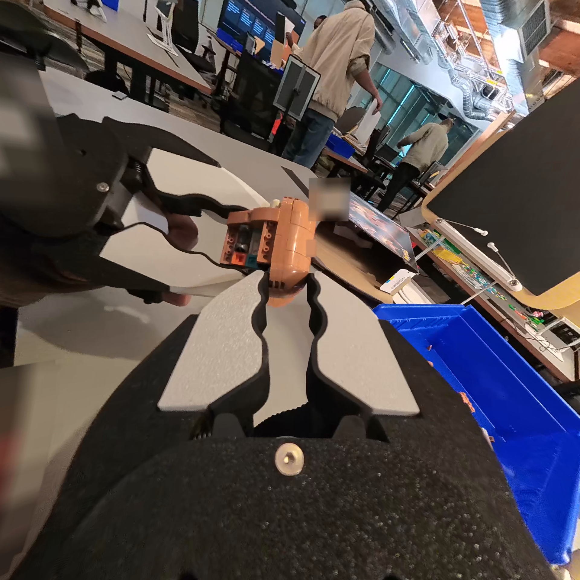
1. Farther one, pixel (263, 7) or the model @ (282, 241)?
Pixel (263, 7).
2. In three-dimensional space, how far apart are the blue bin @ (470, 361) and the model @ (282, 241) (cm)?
45.7 cm.
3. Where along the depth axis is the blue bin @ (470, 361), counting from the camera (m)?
0.424 m.
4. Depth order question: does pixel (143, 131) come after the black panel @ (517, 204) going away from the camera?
Nope.
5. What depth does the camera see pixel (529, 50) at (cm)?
311.5 cm.
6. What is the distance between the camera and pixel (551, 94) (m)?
4.357 m.
